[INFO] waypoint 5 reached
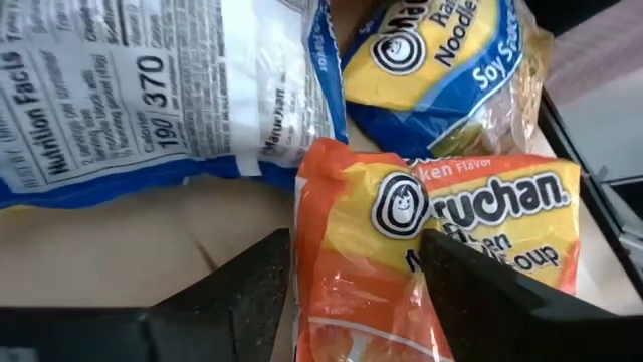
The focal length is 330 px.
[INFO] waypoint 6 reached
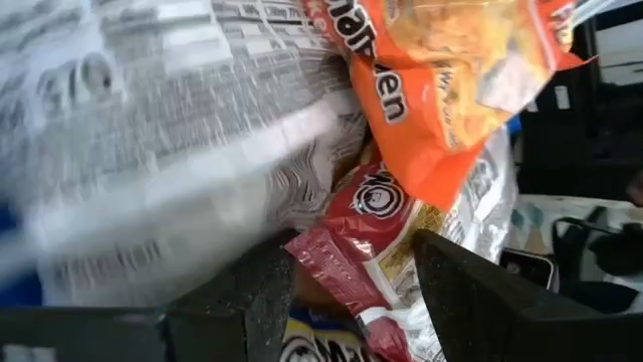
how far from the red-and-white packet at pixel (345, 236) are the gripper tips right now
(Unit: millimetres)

18 mm

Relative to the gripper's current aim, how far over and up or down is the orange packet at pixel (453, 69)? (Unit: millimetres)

right: 28 mm; up: 54 mm

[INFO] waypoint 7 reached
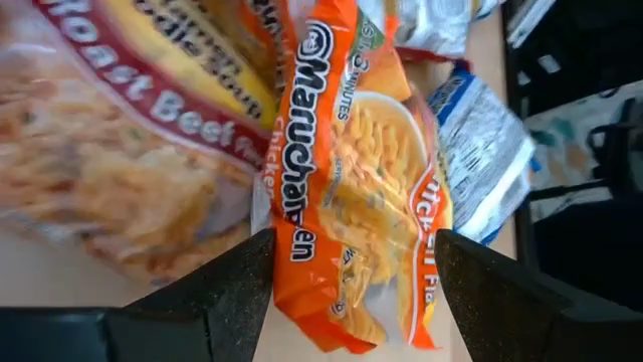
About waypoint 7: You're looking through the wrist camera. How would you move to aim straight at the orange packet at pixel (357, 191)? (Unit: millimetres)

right: 0 mm; up: 18 mm

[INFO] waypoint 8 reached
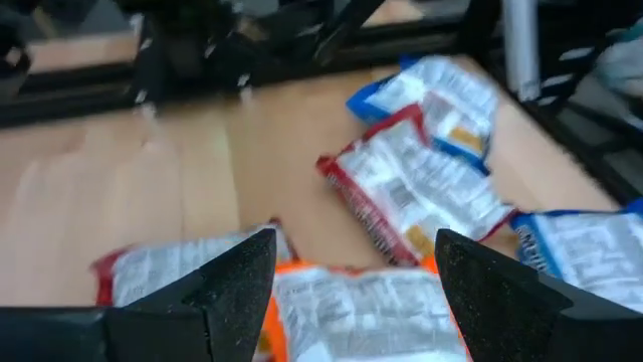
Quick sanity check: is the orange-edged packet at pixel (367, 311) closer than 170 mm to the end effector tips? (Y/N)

Y

